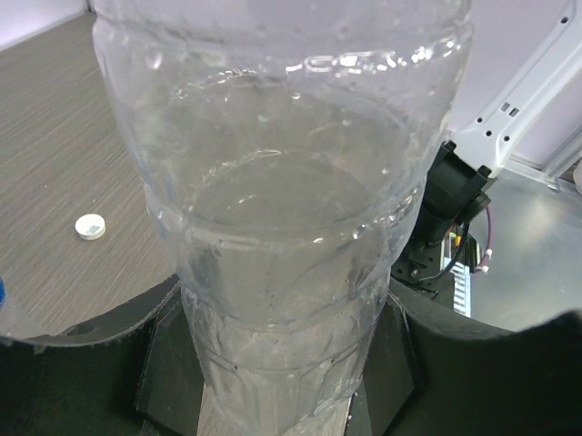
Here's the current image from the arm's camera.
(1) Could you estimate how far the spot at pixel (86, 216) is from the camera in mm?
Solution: 426
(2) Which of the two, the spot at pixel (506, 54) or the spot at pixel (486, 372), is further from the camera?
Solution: spot at pixel (506, 54)
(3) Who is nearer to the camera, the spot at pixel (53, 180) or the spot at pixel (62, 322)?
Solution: spot at pixel (62, 322)
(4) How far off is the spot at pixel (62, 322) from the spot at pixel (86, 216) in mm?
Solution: 131
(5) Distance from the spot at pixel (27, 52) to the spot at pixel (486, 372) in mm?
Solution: 807
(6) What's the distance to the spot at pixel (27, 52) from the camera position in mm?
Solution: 613
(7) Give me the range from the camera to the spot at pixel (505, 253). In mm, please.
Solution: 544
